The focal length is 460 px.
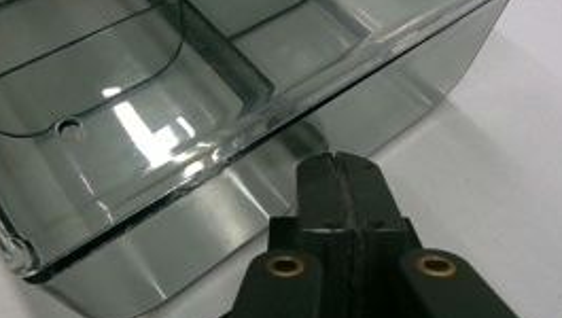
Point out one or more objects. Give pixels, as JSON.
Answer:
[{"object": "box", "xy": [166, 79]}]

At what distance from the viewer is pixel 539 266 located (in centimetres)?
11.7

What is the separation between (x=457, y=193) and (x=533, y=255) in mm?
25

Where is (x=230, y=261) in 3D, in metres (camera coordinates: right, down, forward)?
(-0.011, 0.022, 0.098)

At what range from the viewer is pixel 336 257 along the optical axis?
0.235 feet

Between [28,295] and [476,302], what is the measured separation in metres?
0.096

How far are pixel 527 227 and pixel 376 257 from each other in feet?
0.239

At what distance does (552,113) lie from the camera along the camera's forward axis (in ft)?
0.473

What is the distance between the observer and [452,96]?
14.6 centimetres

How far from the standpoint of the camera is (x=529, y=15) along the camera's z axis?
16.9 centimetres

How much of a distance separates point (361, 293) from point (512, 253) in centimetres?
6.7

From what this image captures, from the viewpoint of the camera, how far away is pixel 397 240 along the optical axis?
0.233ft

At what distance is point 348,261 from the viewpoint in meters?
0.072

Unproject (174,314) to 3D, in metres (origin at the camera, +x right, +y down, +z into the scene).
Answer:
(-0.021, 0.031, 0.092)

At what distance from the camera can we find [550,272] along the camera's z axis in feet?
0.380
